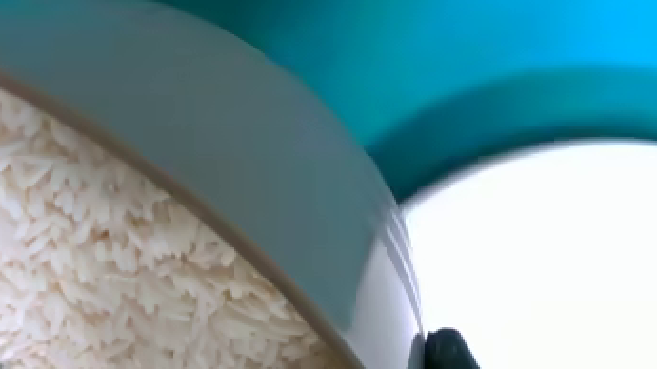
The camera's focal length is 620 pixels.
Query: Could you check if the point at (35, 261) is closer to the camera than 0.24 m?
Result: Yes.
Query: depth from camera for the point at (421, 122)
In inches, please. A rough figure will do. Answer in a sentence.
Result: The point at (421, 122) sits 7 in from the camera.
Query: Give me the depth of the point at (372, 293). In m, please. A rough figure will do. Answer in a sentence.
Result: The point at (372, 293) is at a depth of 0.08 m.
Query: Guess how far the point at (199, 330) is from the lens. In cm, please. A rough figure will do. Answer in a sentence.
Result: The point at (199, 330) appears at a camera distance of 12 cm.
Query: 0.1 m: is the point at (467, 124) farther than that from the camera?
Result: Yes.
